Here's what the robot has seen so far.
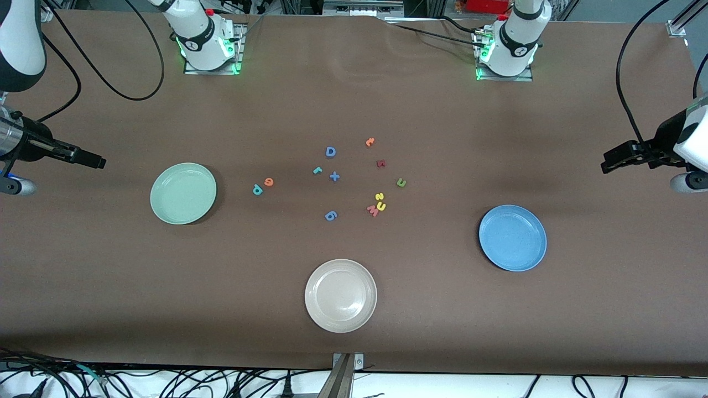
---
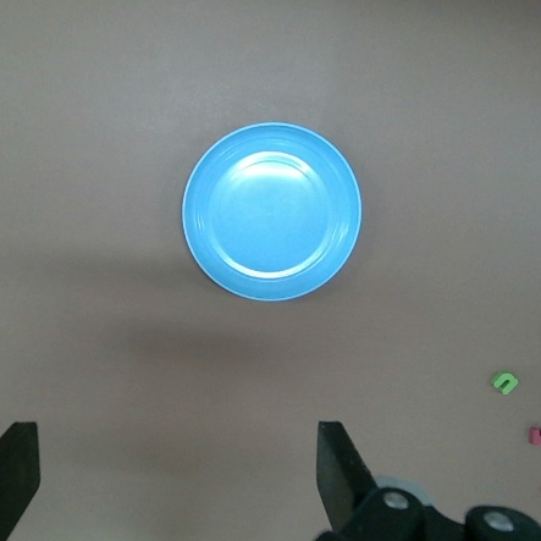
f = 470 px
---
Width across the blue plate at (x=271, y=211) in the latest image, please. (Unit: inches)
Close to 7.9 in.
